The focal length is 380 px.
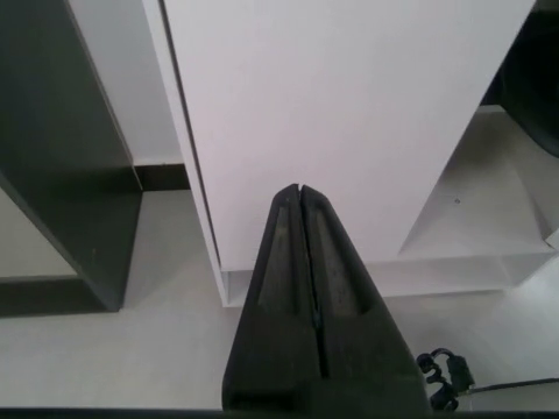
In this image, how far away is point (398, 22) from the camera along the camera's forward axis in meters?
0.241

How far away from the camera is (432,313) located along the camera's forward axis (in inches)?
22.97

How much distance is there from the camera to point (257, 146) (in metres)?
0.313

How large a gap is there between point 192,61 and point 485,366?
560 mm

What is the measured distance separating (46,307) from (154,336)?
0.164 m

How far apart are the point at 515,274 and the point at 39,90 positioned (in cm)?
66.3

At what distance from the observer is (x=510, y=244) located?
0.504 metres

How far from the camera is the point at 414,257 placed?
495 millimetres

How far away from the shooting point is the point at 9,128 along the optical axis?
33.1cm

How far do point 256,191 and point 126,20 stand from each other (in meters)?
0.291

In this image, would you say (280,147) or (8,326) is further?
(8,326)

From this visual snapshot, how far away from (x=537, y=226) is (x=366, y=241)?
0.255 metres

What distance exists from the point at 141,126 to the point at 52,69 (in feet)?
0.623

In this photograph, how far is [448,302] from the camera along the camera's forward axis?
0.596 metres

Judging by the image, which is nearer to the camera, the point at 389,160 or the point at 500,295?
the point at 389,160

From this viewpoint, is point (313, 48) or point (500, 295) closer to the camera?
point (313, 48)

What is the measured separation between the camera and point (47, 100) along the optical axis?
0.392 metres

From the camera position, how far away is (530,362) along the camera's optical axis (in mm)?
549

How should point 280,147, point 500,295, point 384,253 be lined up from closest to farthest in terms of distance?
point 280,147 < point 384,253 < point 500,295

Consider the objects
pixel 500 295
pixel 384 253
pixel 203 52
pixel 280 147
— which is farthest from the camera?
pixel 500 295

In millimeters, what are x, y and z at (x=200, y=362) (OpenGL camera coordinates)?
(-110, -215, -529)

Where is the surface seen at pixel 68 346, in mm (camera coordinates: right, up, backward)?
(-303, -196, -534)

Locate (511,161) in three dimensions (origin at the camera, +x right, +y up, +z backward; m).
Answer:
(0.349, 0.072, -0.579)
